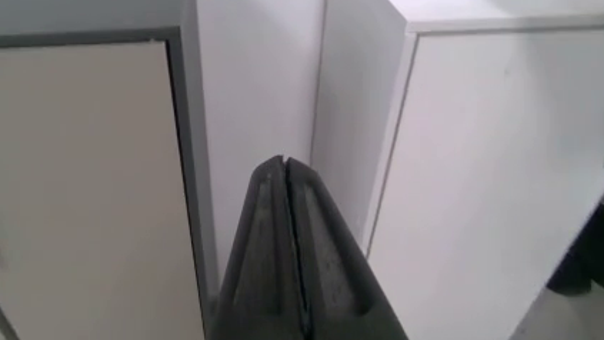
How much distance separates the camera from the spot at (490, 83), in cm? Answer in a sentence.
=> The distance between the lens and the spot at (490, 83) is 36.9 centimetres.
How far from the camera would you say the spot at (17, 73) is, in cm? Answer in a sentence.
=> The camera sees the spot at (17, 73) at a depth of 30.9 centimetres.
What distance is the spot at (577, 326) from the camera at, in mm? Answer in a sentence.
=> In this image, the depth of the spot at (577, 326) is roughly 818 millimetres.
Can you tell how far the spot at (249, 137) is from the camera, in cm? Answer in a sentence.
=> Seen from the camera, the spot at (249, 137) lies at a depth of 67.4 centimetres.
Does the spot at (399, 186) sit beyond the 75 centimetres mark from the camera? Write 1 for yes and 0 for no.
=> 0
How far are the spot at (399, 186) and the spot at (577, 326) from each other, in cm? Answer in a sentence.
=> The estimated distance from the spot at (577, 326) to the spot at (399, 186) is 59.2 centimetres.
